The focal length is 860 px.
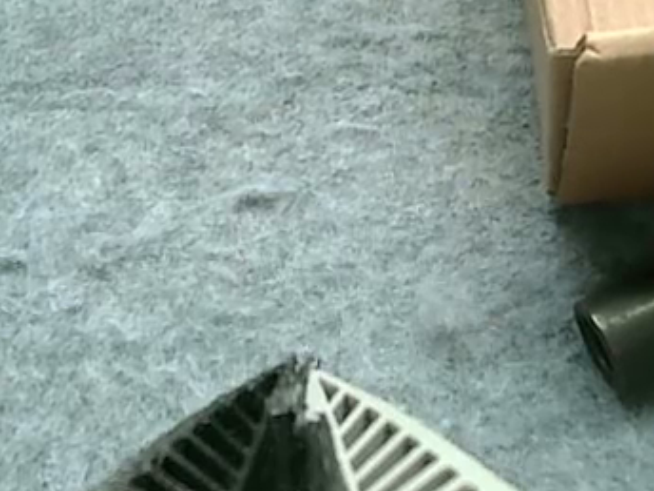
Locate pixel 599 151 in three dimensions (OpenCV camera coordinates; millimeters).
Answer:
(46, -16, 143)

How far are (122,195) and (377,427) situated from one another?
0.106m

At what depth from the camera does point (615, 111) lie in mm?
131

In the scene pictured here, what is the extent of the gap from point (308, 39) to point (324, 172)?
0.117ft

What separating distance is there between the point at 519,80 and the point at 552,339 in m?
0.058

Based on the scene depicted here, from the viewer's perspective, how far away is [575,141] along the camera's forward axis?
139mm

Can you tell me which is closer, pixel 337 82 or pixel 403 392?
pixel 403 392

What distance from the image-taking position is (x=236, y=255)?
183mm

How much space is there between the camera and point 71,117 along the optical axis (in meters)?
0.209

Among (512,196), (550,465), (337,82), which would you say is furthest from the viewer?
(337,82)

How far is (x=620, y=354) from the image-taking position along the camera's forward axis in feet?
0.466

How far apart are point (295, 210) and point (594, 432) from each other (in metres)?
0.075

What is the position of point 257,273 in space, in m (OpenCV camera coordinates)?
(-0.015, 0.006, 0.180)

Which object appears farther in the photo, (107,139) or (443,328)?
(107,139)

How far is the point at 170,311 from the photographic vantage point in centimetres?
18.2

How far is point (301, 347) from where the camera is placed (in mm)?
172

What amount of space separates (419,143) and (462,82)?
0.67 inches

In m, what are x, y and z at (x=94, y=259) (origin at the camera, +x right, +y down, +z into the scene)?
(-0.052, 0.003, 0.191)

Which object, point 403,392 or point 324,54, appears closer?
point 403,392

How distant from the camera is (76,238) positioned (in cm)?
19.5

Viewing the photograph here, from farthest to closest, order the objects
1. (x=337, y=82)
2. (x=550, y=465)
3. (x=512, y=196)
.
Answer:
(x=337, y=82) > (x=512, y=196) > (x=550, y=465)

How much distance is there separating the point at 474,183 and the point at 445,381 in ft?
0.138

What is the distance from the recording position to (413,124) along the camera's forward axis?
0.185 m
